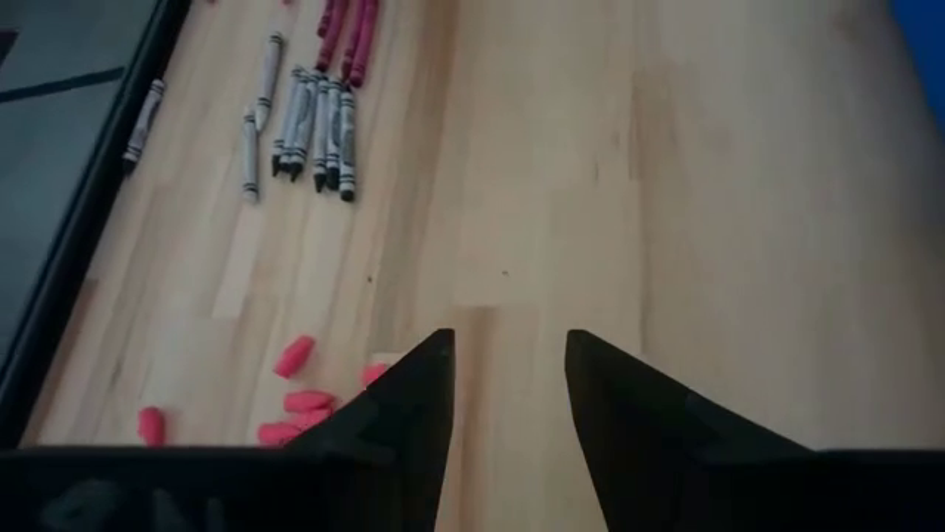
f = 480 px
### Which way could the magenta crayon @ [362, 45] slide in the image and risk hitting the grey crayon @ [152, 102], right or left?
left

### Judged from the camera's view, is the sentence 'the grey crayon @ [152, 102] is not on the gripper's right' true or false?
true

